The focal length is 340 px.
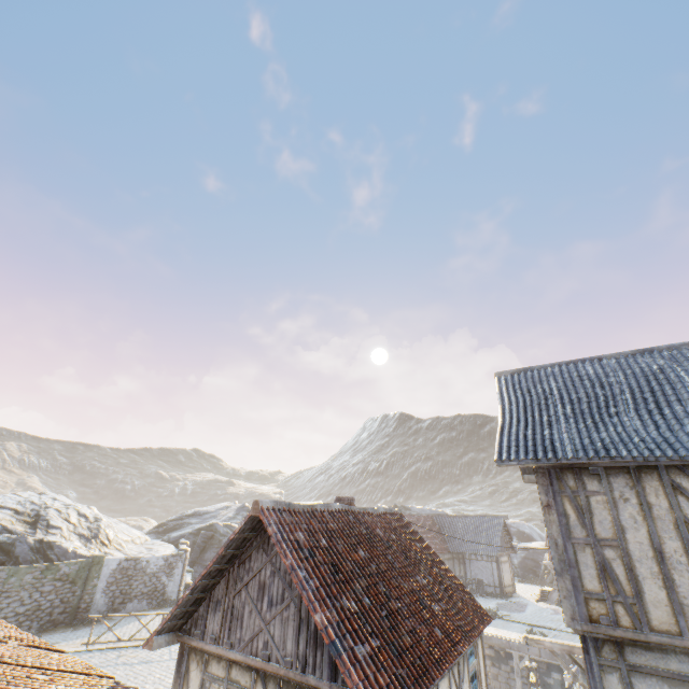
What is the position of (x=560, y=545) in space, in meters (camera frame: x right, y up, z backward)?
(4.47, -4.16, -7.13)

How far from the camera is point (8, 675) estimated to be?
4.47m

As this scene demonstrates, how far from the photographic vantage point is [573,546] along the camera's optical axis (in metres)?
6.99

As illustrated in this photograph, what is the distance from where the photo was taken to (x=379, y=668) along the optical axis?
5.97m

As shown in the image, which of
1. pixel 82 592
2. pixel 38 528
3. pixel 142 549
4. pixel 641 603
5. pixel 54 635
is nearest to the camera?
pixel 641 603

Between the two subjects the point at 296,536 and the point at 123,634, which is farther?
the point at 123,634

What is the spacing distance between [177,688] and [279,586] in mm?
3814

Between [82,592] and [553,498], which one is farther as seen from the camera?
[82,592]

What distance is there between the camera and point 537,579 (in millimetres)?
35406

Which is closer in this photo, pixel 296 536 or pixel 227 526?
pixel 296 536

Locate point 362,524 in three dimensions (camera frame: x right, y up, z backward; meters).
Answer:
(0.53, -5.40, -10.32)

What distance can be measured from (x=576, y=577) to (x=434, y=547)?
27.6 m

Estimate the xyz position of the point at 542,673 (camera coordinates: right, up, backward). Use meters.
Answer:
(9.80, -16.32, -17.09)

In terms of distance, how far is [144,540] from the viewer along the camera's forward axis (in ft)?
113

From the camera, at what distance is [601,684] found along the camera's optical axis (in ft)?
21.2

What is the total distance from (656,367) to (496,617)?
22067mm

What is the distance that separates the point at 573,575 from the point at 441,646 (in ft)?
11.0

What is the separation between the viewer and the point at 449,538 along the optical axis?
108 ft

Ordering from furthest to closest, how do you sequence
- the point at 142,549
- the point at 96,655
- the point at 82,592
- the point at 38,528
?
the point at 142,549 > the point at 38,528 > the point at 82,592 > the point at 96,655

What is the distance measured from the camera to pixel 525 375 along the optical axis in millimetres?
10484

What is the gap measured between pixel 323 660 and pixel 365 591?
61.6 inches

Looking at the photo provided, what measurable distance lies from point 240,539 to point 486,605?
26.4 meters

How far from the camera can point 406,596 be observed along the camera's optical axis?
849 centimetres
